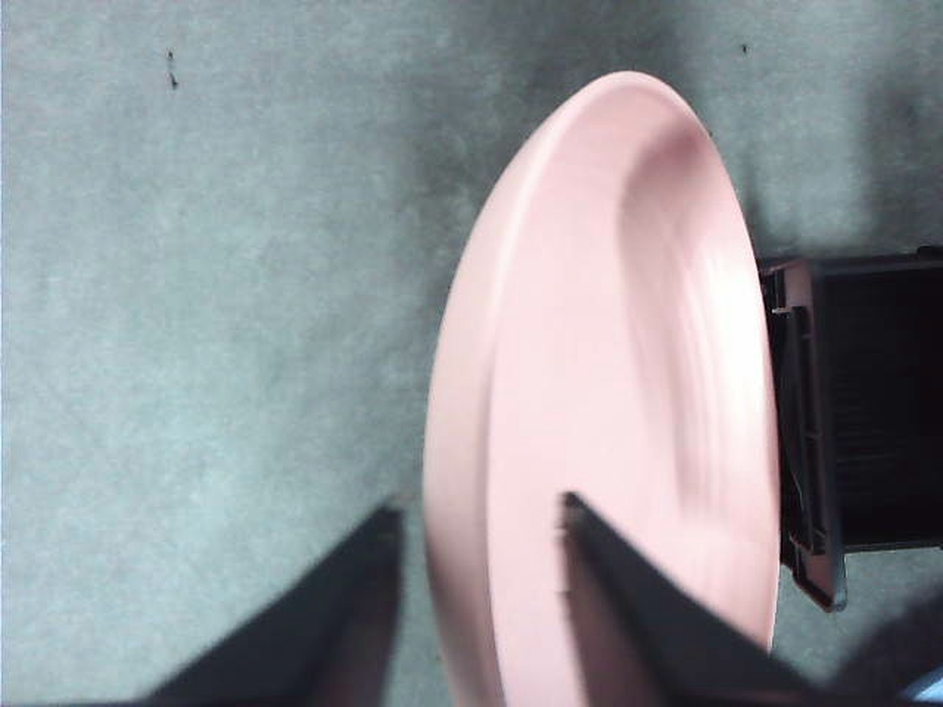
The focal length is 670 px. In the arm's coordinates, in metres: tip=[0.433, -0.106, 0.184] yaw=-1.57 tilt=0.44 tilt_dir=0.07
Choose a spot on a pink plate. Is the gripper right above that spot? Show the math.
Pink plate: at (619, 368)
Spot straight below the gripper: (488, 515)
Gap right in the picture ≈ 0.039 m
Gap up in the picture ≈ 0.032 m
Picture right, in the arm's axes = (cos(yaw), sin(yaw)) = (cos(-1.57), sin(-1.57)) = (0.001, -1.000)
Picture up, in the arm's axes = (-sin(yaw), cos(yaw)) = (1.000, 0.001)
Move = gap right · picture right + gap up · picture up = 0.039 · (0.001, -1.000) + 0.032 · (1.000, 0.001) = (0.032, -0.039) m
Goal = tip + move = (0.433, -0.106) + (0.032, -0.039) = (0.465, -0.145) m
Distance to move = √(0.032² + (-0.039)²) = 0.050 m
Lined up (within 0.02 m)? 0.050 ≥ 0.02, so no
